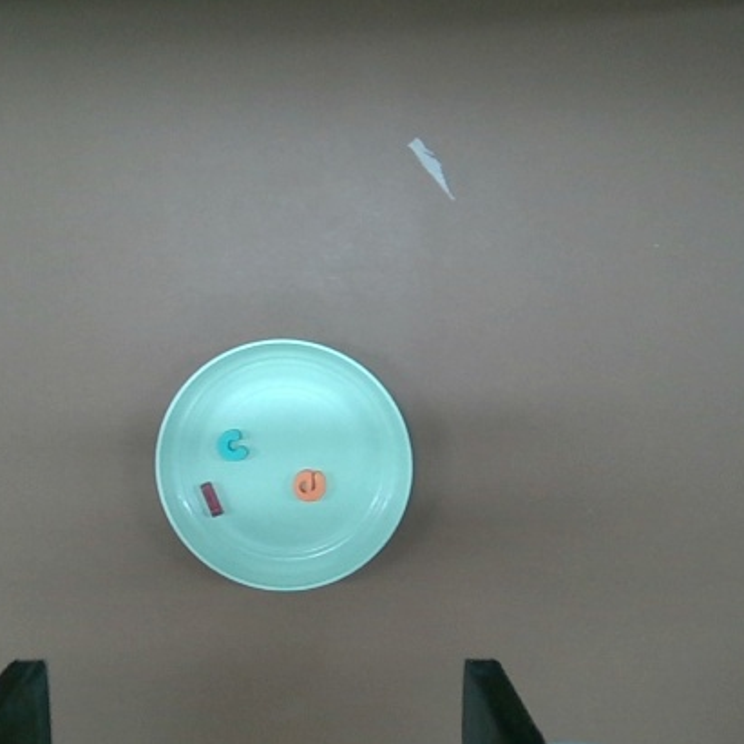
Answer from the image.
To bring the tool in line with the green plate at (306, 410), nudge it right.
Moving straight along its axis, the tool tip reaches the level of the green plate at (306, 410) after 39.3 cm.
